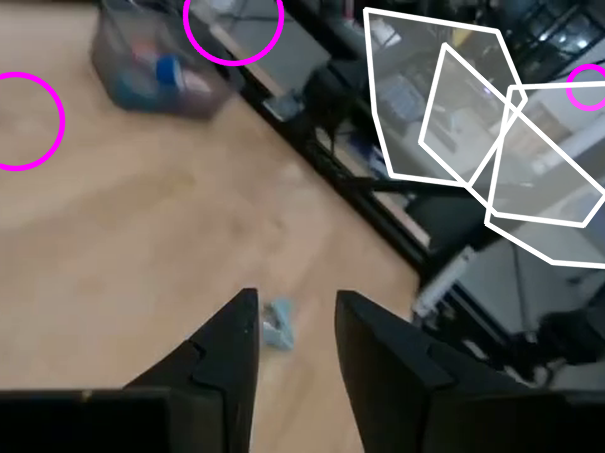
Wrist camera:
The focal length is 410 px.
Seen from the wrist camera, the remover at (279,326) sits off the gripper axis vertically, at 19.9 cm down.
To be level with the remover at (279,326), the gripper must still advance 29.2 cm.
